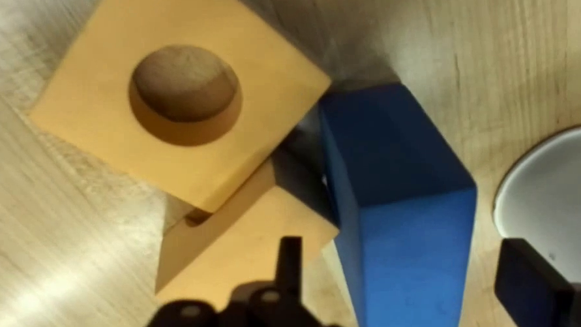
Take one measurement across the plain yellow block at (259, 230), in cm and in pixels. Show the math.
True span ≈ 8.6 cm
Edges: (161, 300), (323, 185)
Span in pixels = sqrt((323 - 161)^2 + (300 - 185)^2) = 199 px
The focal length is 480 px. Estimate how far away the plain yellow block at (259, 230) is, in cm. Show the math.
Distance from the camera = focal length * true span / span in pixels = 480 * 8.6 / 199 = 20.7 cm
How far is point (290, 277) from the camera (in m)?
0.13
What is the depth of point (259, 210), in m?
0.18
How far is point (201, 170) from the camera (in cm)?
18.6
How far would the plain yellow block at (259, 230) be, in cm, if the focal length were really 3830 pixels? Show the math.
Distance from the camera = focal length * true span / span in pixels = 3830 * 8.6 / 199 = 165.5 cm
